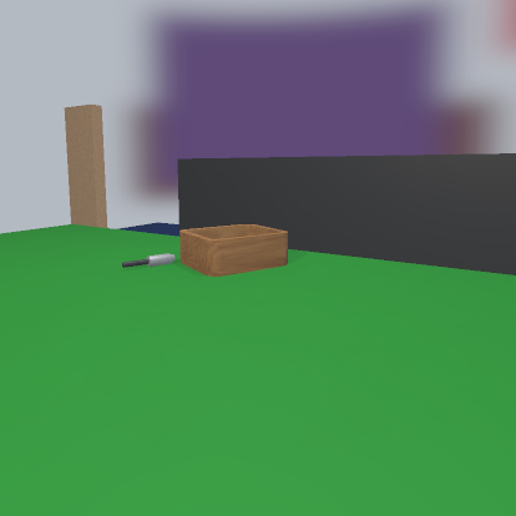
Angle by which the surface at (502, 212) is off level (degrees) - 90 degrees
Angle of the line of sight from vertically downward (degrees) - 77 degrees
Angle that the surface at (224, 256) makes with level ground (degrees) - 90 degrees
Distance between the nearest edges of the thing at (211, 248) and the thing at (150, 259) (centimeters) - 0.7cm
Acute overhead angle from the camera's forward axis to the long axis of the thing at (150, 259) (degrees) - 53 degrees
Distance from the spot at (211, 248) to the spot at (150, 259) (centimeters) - 8.7cm
